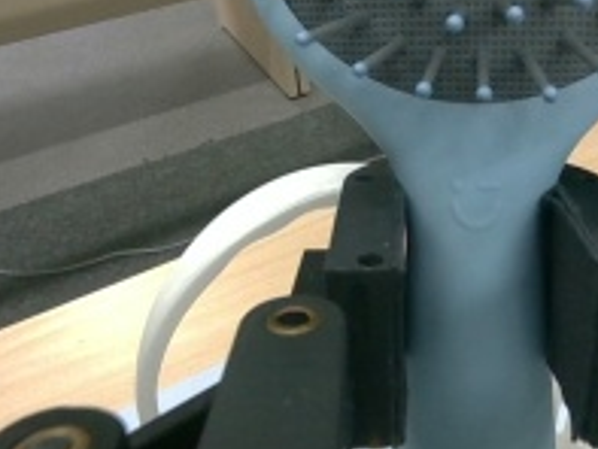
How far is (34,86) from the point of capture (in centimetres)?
198.4

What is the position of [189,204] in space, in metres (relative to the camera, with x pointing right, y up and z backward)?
(-0.232, 0.047, -1.520)

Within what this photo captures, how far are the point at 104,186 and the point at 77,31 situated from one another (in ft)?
2.85

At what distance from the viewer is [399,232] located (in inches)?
3.33

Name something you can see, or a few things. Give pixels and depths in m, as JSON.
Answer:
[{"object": "handle", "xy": [472, 307], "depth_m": 0.092}]

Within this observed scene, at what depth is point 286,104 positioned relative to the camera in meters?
1.79

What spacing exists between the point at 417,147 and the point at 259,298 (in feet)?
0.95

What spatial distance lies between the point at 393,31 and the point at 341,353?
0.04 meters

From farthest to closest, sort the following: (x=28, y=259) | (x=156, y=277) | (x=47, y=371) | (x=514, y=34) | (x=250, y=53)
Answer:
1. (x=250, y=53)
2. (x=28, y=259)
3. (x=156, y=277)
4. (x=47, y=371)
5. (x=514, y=34)

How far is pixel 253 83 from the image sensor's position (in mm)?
1887

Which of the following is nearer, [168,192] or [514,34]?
[514,34]

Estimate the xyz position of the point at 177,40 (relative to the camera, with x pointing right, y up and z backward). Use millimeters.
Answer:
(-373, 581, -2130)

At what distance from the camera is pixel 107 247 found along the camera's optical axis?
1445 millimetres

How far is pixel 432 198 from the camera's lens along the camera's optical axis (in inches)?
3.54

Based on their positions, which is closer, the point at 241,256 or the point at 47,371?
the point at 47,371

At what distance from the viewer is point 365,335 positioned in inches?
3.13

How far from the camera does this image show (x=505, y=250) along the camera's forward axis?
9.0 cm

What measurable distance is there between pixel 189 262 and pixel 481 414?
6.8cm
